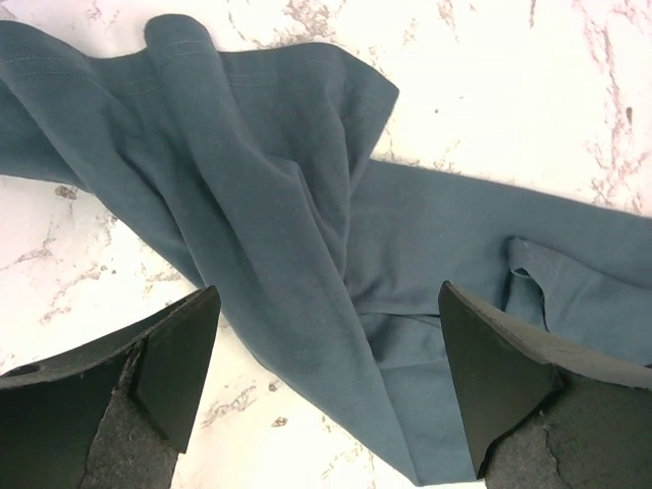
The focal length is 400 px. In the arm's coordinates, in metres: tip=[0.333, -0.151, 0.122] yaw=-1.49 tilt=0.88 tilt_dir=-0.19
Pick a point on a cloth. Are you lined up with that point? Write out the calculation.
Cloth: pixel (229, 157)
Spot straight below the gripper: (290, 275)
Gap right in the picture: about -0.031 m
Gap up in the picture: about 0.061 m
Picture right, in the arm's axes = (cos(yaw), sin(yaw)) = (cos(-1.49), sin(-1.49)) = (0.081, -0.997)
Picture up, in the arm's axes = (-sin(yaw), cos(yaw)) = (0.997, 0.081)
Move = gap right * picture right + gap up * picture up = -0.031 * (0.081, -0.997) + 0.061 * (0.997, 0.081) = (0.058, 0.036) m
New position = tip + move = (0.333, -0.151) + (0.058, 0.036) = (0.391, -0.115) m
Distance to move = sqrt(0.058^2 + 0.036^2) = 0.068 m
Lined up (within 0.02 m)? 0.068 >= 0.02, so no
